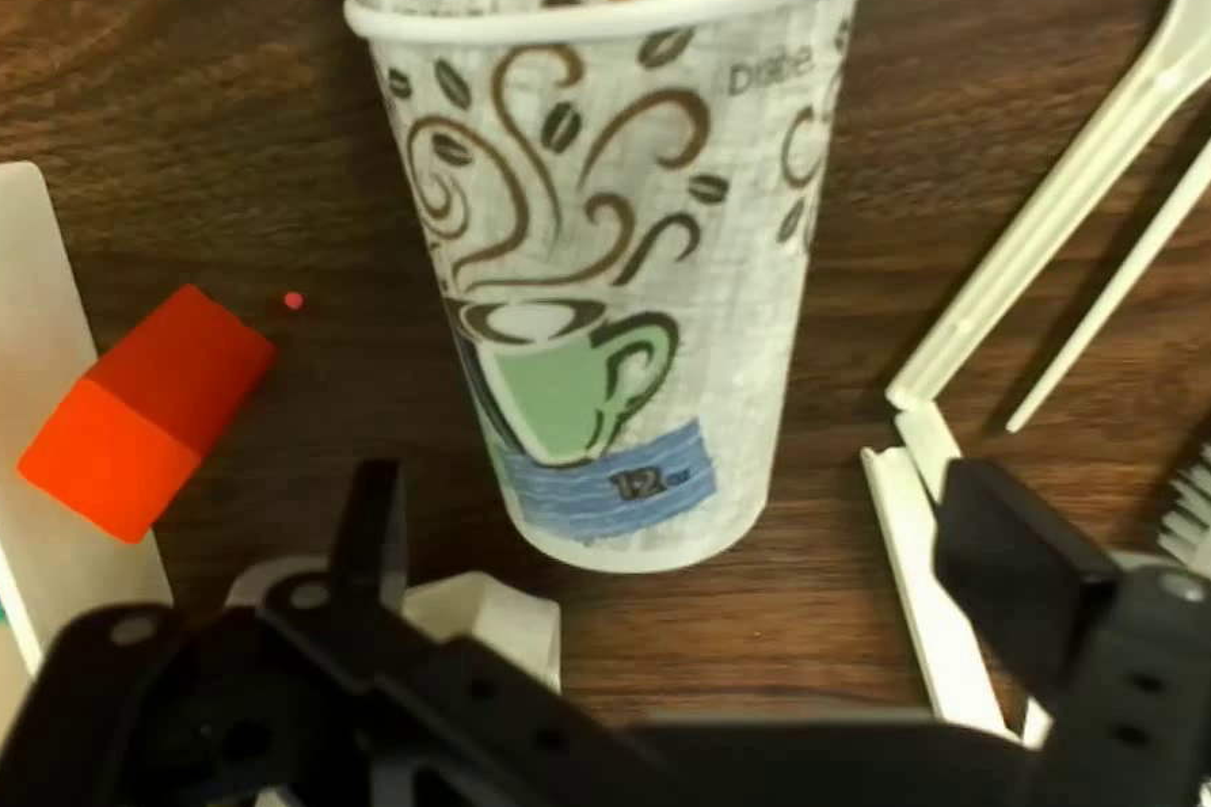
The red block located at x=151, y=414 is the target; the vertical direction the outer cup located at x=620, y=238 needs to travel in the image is down.
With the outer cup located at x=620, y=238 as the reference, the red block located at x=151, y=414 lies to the left in the picture.
